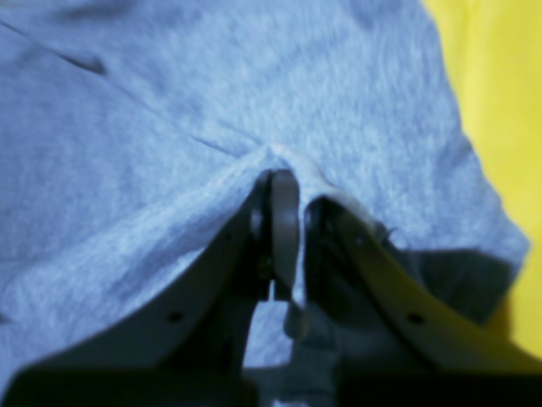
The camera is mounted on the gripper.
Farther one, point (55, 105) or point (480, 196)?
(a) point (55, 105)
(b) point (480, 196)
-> (a)
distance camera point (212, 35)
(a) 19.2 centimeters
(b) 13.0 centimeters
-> (a)
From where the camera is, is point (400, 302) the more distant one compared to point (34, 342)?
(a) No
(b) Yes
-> (a)
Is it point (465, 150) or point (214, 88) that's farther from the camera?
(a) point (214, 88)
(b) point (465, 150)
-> (a)
